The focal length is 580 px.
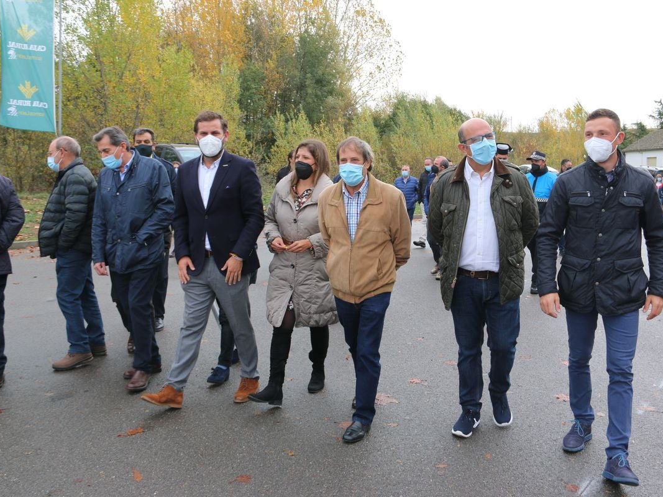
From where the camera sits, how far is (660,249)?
11.2ft

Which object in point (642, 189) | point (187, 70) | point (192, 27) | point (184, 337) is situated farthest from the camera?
point (192, 27)

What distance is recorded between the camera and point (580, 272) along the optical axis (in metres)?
3.50

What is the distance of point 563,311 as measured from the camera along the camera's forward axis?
7334 mm

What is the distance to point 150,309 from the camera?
480 cm

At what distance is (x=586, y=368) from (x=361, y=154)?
6.65 ft

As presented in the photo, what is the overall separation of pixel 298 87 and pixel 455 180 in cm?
3273

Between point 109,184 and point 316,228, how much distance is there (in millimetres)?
1895

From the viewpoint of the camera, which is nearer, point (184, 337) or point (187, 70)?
point (184, 337)

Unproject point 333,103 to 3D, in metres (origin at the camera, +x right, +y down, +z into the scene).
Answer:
(0.11, -8.59, 34.19)

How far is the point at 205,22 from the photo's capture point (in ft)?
107

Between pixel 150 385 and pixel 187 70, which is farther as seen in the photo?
pixel 187 70

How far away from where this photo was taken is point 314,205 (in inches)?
169

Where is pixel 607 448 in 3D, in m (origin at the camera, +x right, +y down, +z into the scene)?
(1.60, 1.16, 3.33)

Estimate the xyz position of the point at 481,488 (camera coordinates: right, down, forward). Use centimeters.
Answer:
(84, 135, 323)

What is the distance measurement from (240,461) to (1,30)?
13.0 m

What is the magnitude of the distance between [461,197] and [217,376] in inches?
101

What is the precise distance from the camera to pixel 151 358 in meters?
5.04

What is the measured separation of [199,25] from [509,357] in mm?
32976

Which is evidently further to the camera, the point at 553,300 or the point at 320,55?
the point at 320,55

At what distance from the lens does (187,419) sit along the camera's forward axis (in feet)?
13.8

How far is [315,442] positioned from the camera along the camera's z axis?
383 cm

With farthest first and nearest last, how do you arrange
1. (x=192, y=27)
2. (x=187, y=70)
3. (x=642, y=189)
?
(x=192, y=27), (x=187, y=70), (x=642, y=189)
